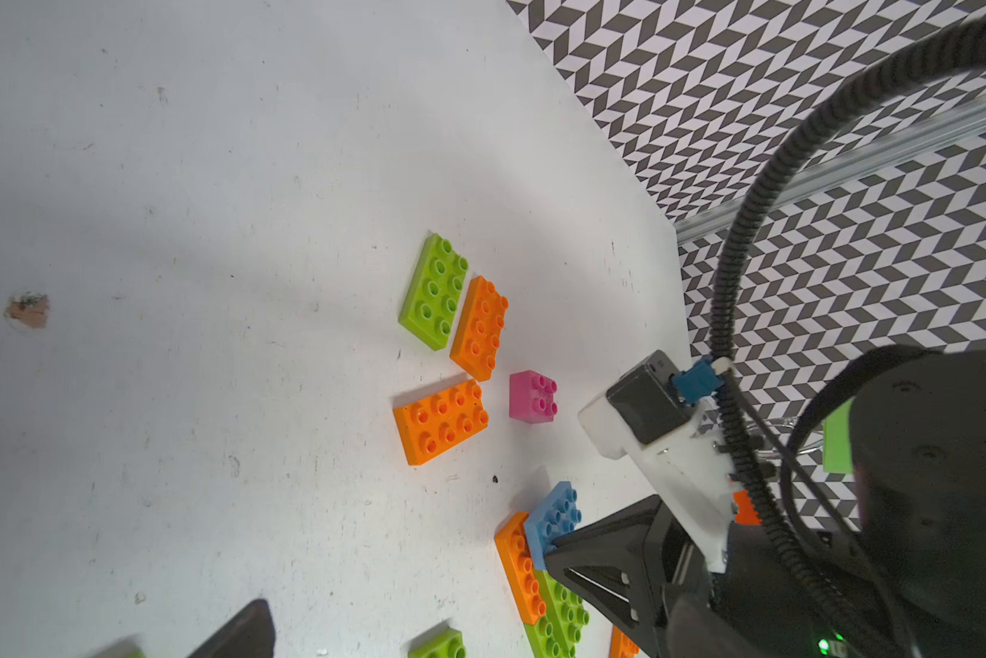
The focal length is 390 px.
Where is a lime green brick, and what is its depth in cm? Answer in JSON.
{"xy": [431, 302], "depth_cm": 24.4}
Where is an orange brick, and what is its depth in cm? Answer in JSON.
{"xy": [483, 314], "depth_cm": 27.7}
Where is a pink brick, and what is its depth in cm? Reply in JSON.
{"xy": [534, 408], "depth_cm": 29.1}
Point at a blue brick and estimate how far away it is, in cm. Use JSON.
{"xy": [557, 516], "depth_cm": 28.9}
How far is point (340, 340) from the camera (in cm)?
20.5
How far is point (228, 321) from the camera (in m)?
0.17
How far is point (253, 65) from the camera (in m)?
0.19
